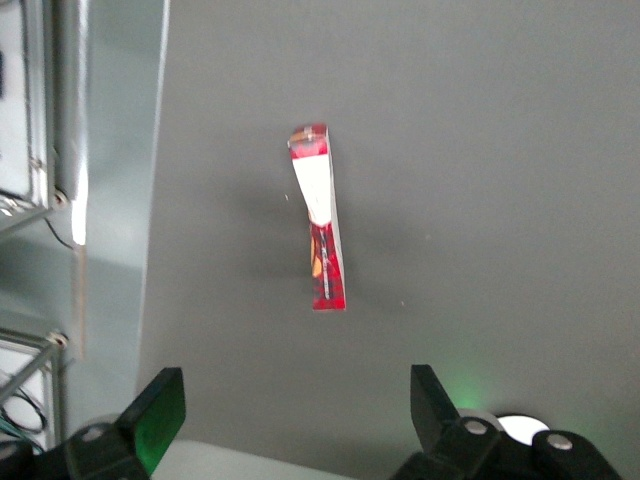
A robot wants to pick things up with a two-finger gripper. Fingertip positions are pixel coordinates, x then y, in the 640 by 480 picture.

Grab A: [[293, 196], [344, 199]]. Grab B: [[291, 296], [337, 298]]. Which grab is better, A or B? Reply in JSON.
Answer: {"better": "A", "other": "finger_hits_object"}

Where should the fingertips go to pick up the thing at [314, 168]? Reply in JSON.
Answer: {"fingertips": [[303, 225], [342, 221]]}

